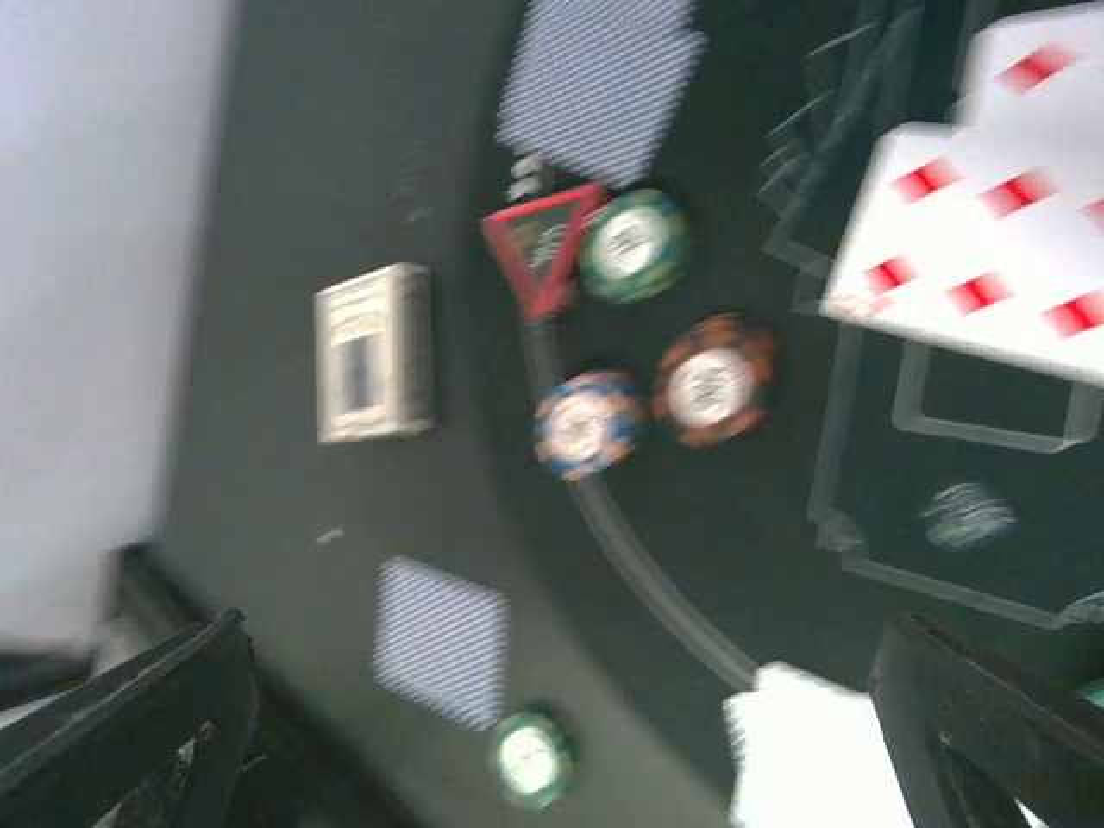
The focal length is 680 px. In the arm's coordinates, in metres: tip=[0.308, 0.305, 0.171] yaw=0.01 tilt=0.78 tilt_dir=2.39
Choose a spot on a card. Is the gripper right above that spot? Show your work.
Card: pixel (1032, 73)
Where the gripper would land: (848, 534)
Error right in the image ≈ 0.057 m
Error up in the image ≈ 0.138 m
Image right, in the arm's axes = (cos(yaw), sin(yaw)) = (cos(0.01), sin(0.01)) = (1.000, 0.010)
Image up, in the arm's axes = (-sin(yaw), cos(yaw)) = (-0.010, 1.000)
Move = error right × image right + error up × image up = 0.057 × (1.000, 0.010) + 0.138 × (-0.010, 1.000) = (0.056, 0.139) m
New position = tip + move = (0.308, 0.305) + (0.056, 0.139) = (0.364, 0.444) m
Length of the move = √(0.056² + 0.139²) = 0.150 m
Lined up (within 0.02 m)? 0.150 ≥ 0.02, so no
